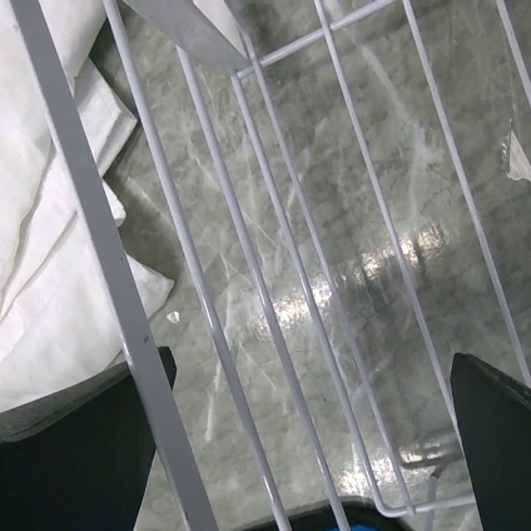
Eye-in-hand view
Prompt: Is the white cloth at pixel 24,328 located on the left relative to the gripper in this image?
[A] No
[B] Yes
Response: B

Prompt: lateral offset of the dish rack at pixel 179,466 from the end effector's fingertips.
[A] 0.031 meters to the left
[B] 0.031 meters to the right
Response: A

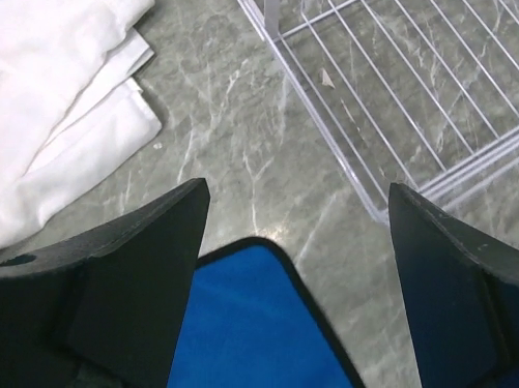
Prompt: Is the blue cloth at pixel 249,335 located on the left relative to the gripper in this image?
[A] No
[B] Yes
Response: B

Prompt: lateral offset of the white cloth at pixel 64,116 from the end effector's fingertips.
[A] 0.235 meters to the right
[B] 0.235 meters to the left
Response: B

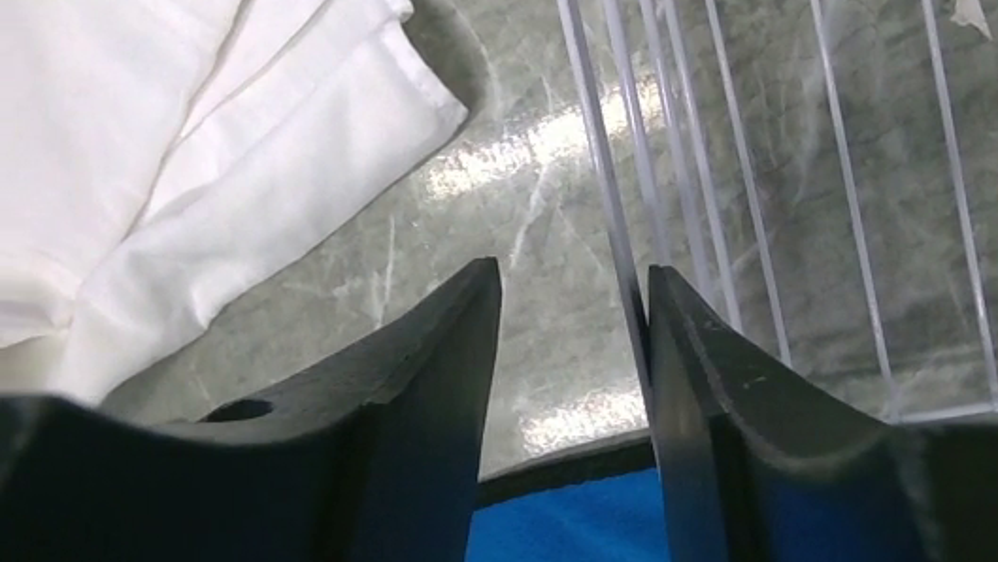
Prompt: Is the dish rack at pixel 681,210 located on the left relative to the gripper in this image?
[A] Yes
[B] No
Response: B

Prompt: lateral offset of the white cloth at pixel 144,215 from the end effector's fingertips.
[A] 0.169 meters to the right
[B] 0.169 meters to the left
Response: B

